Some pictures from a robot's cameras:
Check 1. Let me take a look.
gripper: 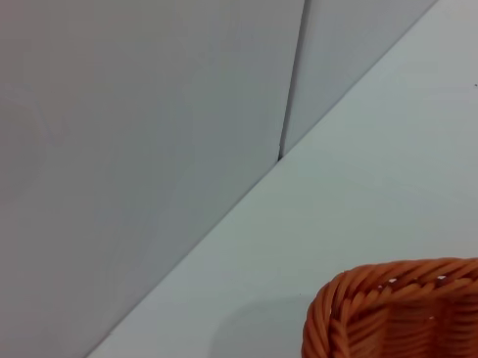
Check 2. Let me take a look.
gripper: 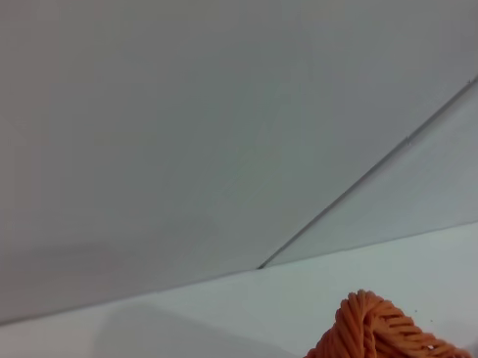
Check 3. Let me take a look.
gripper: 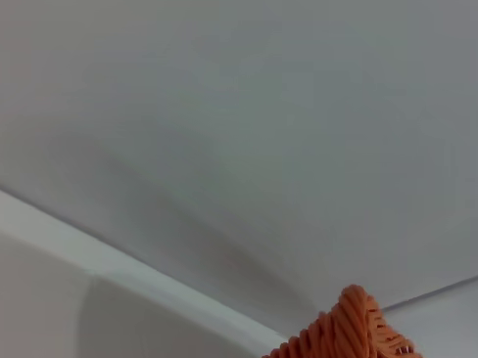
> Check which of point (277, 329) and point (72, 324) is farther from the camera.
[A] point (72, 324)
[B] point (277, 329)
B
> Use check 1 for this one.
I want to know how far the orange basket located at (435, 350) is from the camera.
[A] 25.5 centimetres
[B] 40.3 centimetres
A
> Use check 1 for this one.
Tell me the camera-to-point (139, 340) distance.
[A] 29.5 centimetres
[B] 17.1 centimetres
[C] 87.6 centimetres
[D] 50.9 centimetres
A
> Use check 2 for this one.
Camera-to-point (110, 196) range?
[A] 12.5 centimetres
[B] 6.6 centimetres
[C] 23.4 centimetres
C
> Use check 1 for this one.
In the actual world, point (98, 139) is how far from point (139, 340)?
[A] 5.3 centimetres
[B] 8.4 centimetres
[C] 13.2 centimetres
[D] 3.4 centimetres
C
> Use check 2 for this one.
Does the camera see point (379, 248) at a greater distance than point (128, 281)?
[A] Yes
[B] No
A
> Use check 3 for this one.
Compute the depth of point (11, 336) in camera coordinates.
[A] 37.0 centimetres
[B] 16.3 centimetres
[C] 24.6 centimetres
C
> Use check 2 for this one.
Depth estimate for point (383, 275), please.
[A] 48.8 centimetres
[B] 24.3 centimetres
A
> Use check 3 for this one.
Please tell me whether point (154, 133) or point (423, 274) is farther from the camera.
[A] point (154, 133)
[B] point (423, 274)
B
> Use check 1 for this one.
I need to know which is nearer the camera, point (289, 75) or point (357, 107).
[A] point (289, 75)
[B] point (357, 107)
A
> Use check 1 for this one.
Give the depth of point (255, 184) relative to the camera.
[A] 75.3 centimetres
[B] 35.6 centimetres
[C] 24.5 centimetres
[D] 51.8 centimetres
B
